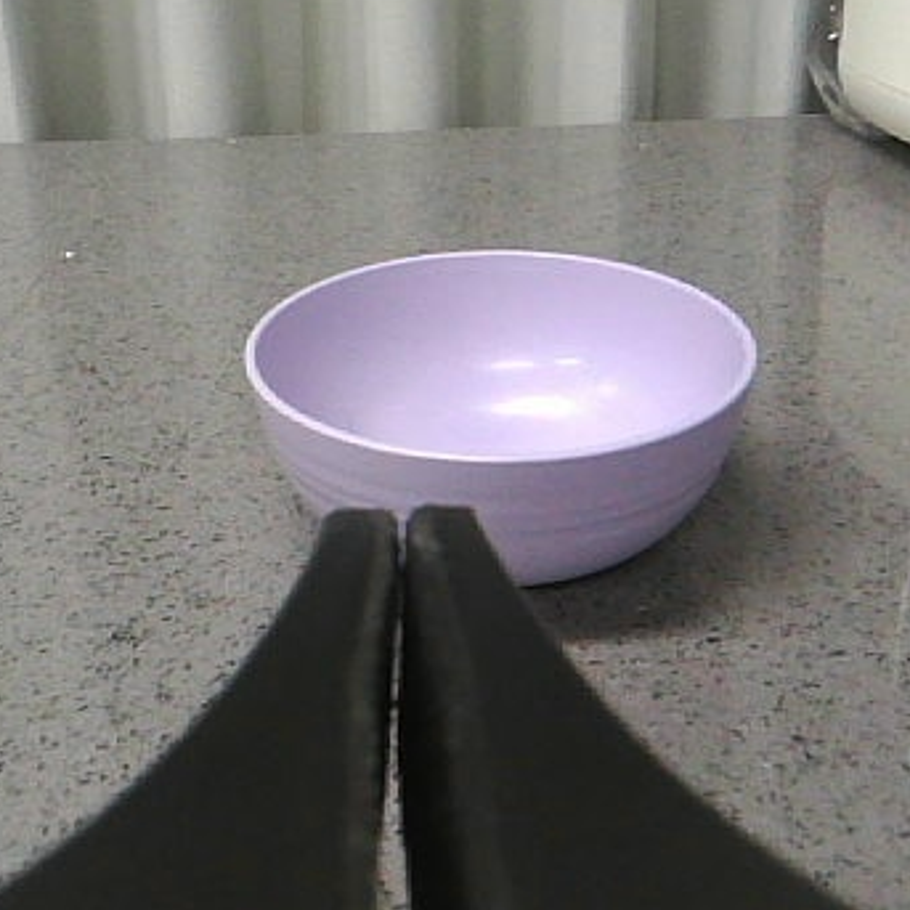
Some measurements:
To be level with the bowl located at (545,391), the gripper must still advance 10 inches.
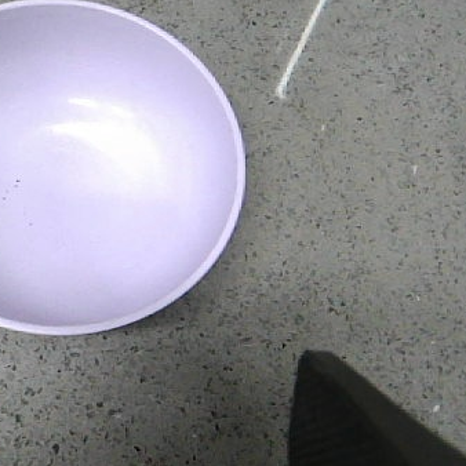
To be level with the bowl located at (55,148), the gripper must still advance 7 inches.
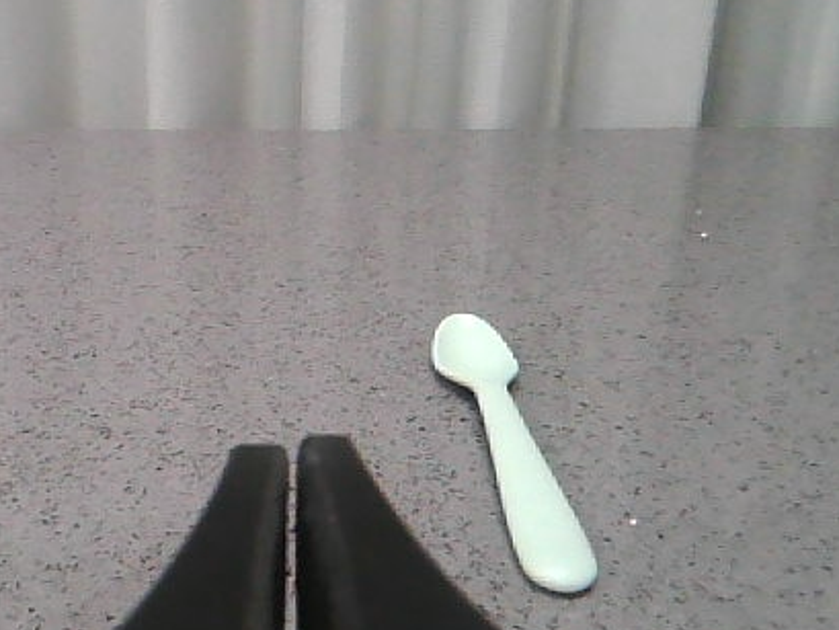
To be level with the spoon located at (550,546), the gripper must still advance 6 inches.
